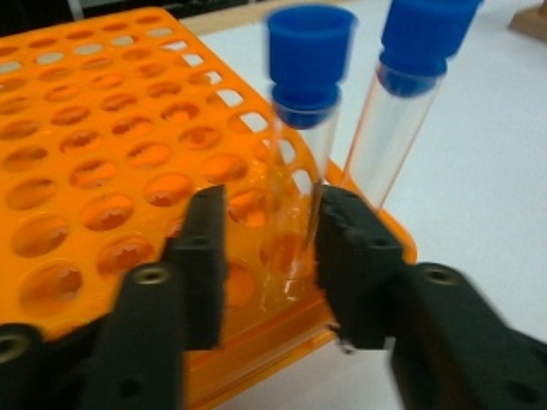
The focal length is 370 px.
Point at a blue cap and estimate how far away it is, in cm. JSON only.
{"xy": [308, 29], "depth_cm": 6.7}
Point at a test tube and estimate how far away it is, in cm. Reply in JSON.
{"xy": [428, 23], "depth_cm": 6.8}
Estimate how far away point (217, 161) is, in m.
0.146
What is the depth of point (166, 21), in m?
0.245
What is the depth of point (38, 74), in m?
0.198
